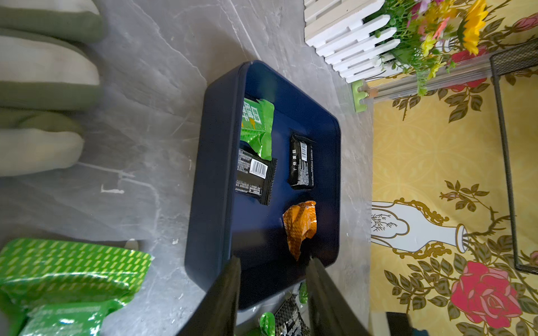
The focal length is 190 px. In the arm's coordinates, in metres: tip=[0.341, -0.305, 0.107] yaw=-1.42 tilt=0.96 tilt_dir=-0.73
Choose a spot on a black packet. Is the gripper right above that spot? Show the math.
Black packet: pixel (301, 153)
Spot straight below the gripper: (206, 241)
Error right in the image ≈ 0.162 m
Error up in the image ≈ 0.079 m
Image right, in the arm's axes = (cos(yaw), sin(yaw)) = (cos(-1.42), sin(-1.42)) = (0.150, -0.989)
Image up, in the arm's axes = (-sin(yaw), cos(yaw)) = (0.989, 0.150)
Move = error right × image right + error up × image up = 0.162 × (0.150, -0.989) + 0.079 × (0.989, 0.150) = (0.102, -0.148) m
Target = tip + move = (0.341, -0.305) + (0.102, -0.148) = (0.443, -0.453) m
Distance to move = √(0.102² + (-0.148)²) = 0.180 m
Lined up (within 0.02 m)? 0.180 ≥ 0.02, so no
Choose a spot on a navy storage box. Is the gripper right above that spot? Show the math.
Navy storage box: pixel (238, 226)
Spot straight below the gripper: (206, 241)
Error right in the image ≈ 0.059 m
Error up in the image ≈ -0.006 m, after correcting for the viewing angle (in raw pixels, the point is above the landing spot)
Image right, in the arm's axes = (cos(yaw), sin(yaw)) = (cos(-1.42), sin(-1.42)) = (0.150, -0.989)
Image up, in the arm's axes = (-sin(yaw), cos(yaw)) = (0.989, 0.150)
Move = error right × image right + error up × image up = 0.059 × (0.150, -0.989) + (-0.006) × (0.989, 0.150) = (0.003, -0.059) m
Target = tip + move = (0.341, -0.305) + (0.003, -0.059) = (0.344, -0.364) m
Distance to move = √(0.003² + (-0.059)²) = 0.059 m
Lined up (within 0.02 m)? 0.059 ≥ 0.02, so no
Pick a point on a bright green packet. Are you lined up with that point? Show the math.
Bright green packet: pixel (66, 282)
Spot straight below the gripper: (206, 241)
Error right in the image ≈ -0.069 m
Error up in the image ≈ -0.014 m
Image right, in the arm's axes = (cos(yaw), sin(yaw)) = (cos(-1.42), sin(-1.42)) = (0.150, -0.989)
Image up, in the arm's axes = (-sin(yaw), cos(yaw)) = (0.989, 0.150)
Move = error right × image right + error up × image up = -0.069 × (0.150, -0.989) + (-0.014) × (0.989, 0.150) = (-0.024, 0.066) m
Target = tip + move = (0.341, -0.305) + (-0.024, 0.066) = (0.317, -0.239) m
Distance to move = √((-0.024)² + 0.066²) = 0.070 m
Lined up (within 0.02 m)? 0.070 ≥ 0.02, so no
